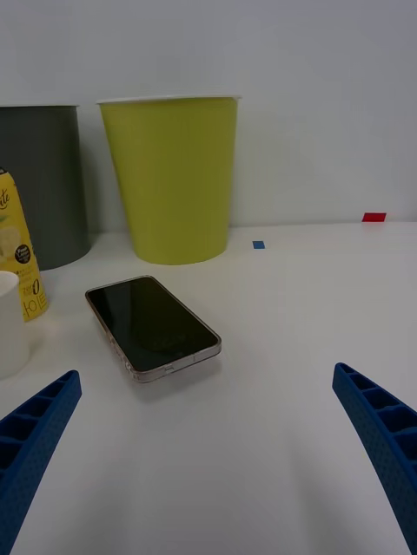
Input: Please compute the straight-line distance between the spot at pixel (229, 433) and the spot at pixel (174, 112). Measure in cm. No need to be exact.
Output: 36
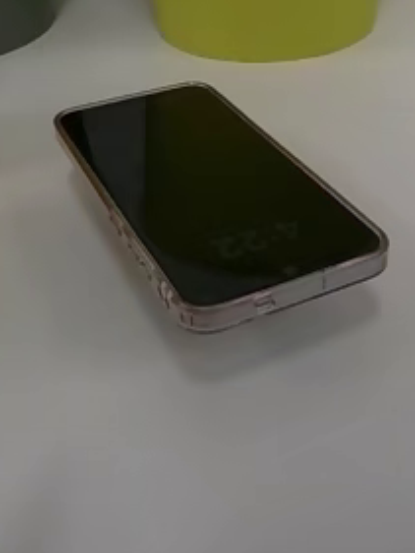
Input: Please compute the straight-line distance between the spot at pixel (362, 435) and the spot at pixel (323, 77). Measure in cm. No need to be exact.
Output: 27
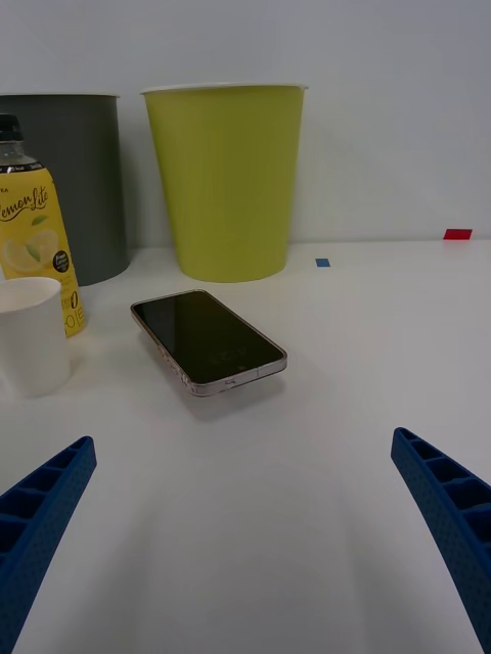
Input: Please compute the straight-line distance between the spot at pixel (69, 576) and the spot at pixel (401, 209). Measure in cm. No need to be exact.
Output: 67
